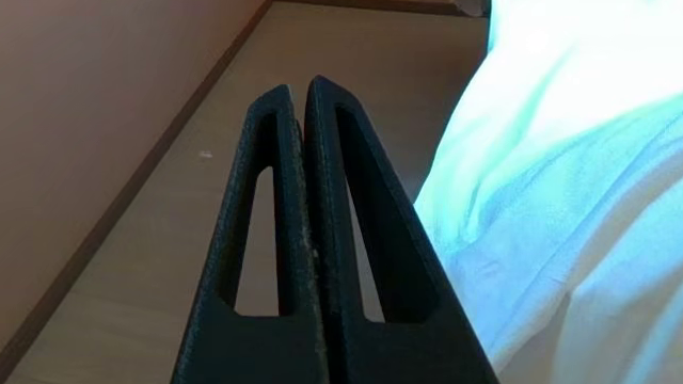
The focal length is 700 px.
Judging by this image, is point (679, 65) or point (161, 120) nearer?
point (679, 65)

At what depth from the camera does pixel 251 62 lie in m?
2.099

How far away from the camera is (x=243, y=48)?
7.063 feet

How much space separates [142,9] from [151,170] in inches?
14.74

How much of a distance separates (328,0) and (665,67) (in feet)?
6.931

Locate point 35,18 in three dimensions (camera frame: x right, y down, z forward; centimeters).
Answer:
(-46.3, -26.2, 98.0)

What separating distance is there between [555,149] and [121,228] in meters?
1.099

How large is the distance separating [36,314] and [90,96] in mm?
392

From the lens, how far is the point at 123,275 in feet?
4.218

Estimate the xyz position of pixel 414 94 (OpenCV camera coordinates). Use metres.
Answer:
(0.200, -0.279, 1.998)

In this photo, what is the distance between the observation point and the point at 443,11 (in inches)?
96.10

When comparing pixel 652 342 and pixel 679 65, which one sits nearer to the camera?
pixel 652 342

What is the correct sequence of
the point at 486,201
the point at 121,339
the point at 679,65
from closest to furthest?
the point at 486,201 < the point at 679,65 < the point at 121,339

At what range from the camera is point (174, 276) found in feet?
4.243

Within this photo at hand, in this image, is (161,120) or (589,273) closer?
(589,273)

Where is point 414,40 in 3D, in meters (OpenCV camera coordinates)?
(0.231, -0.497, 2.279)

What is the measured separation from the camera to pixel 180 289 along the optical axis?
1.259 m

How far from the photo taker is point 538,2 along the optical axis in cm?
91.2

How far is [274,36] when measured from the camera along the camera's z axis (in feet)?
7.333

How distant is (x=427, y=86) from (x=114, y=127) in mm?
1017

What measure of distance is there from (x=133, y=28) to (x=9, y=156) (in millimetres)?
452

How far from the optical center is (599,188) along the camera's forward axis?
0.425 meters

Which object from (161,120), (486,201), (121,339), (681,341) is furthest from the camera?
(161,120)
